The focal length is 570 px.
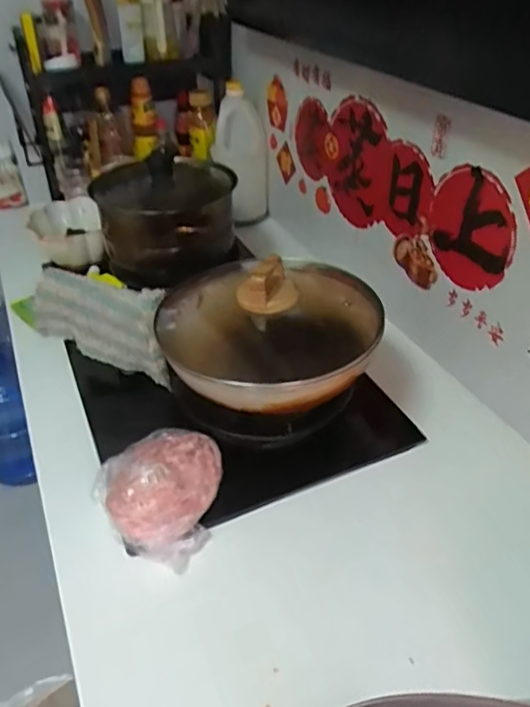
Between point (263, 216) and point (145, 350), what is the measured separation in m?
0.66

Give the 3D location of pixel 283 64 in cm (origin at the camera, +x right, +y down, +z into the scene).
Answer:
(3.7, -57.7, 113.2)

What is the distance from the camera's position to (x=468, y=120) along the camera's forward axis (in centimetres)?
73.4

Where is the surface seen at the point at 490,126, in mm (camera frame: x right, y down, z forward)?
(291, -293, 733)

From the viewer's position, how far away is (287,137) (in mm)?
1208

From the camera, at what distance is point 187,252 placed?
3.318 ft

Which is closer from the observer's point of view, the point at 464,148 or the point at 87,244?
the point at 464,148

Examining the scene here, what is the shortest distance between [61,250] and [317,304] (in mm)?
607

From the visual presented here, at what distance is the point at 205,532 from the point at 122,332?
305mm

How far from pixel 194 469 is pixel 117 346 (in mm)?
271

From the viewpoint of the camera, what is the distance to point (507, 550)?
68.6cm

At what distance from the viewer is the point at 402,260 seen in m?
0.93

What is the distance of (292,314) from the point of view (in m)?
0.70

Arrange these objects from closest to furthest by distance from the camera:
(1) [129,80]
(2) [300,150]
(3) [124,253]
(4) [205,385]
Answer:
1. (4) [205,385]
2. (3) [124,253]
3. (2) [300,150]
4. (1) [129,80]

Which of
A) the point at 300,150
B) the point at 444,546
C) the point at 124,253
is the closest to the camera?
the point at 444,546

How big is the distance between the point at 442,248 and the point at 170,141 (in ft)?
2.45

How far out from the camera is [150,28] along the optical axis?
1.26 meters

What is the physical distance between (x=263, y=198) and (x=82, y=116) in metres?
0.49

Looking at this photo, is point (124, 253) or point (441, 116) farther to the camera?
point (124, 253)

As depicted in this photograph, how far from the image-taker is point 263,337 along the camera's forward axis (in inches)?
27.69

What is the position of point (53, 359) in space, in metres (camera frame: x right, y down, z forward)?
(-0.392, 0.011, 1.051)

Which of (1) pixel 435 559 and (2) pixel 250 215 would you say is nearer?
(1) pixel 435 559

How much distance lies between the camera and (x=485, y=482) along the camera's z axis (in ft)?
2.33
